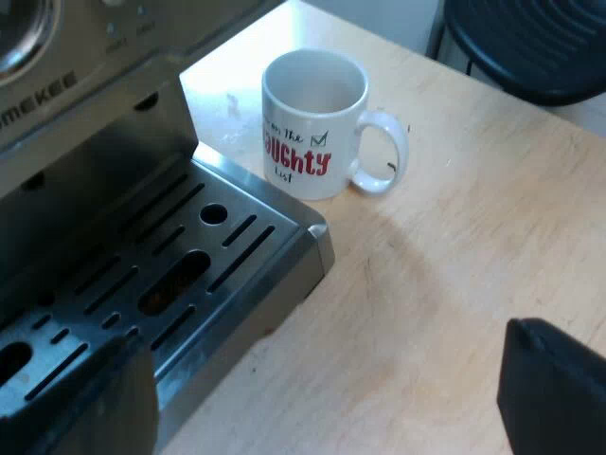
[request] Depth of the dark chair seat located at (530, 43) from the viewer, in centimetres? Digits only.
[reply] 94
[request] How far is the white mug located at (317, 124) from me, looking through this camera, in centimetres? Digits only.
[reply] 41
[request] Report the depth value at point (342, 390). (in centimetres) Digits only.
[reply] 38
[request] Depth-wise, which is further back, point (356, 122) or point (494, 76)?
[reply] point (494, 76)
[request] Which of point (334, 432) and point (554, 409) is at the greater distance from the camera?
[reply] point (334, 432)
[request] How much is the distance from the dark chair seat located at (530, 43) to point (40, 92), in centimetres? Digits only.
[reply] 93
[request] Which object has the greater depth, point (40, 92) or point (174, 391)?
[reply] point (174, 391)
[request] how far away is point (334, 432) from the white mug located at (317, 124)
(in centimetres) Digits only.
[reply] 21
